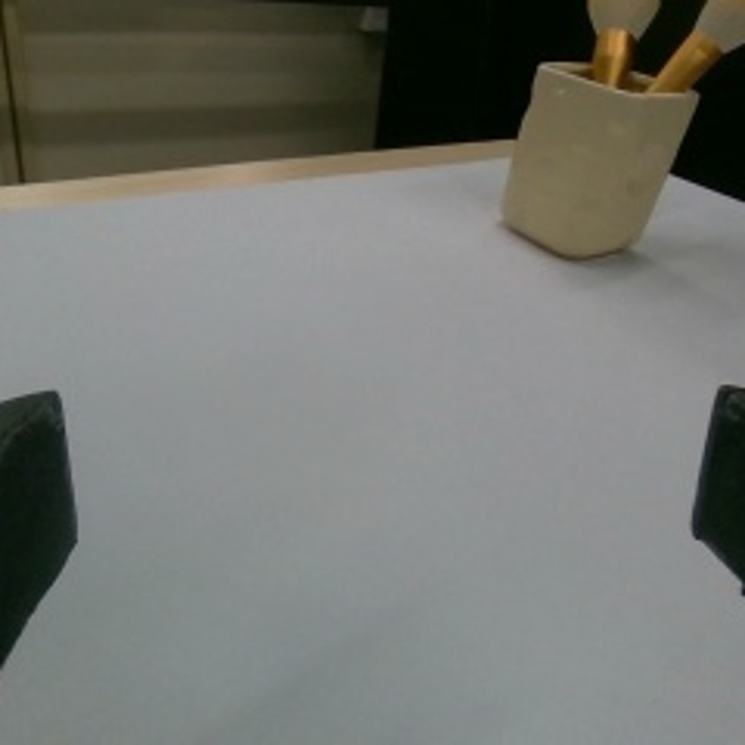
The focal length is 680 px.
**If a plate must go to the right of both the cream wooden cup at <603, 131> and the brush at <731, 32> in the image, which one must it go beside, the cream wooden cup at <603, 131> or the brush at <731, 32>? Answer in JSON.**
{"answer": "the brush"}

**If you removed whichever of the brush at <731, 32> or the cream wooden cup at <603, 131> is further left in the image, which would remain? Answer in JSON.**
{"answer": "the brush"}

